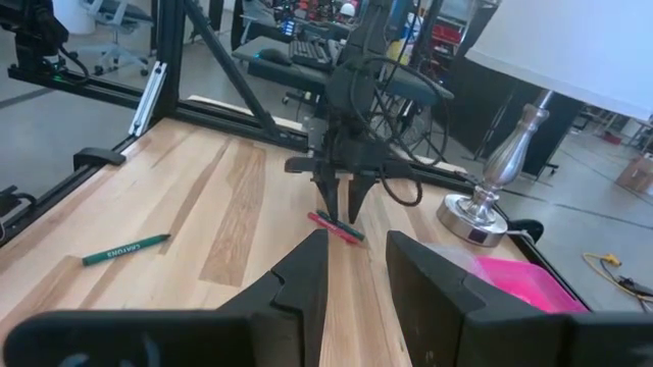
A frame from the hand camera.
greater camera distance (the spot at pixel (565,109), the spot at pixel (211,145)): The spot at pixel (565,109)
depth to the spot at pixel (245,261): 15.6 inches
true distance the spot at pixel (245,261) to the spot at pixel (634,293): 126.6 inches
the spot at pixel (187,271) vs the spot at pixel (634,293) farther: The spot at pixel (634,293)
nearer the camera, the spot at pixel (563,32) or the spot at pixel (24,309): The spot at pixel (24,309)
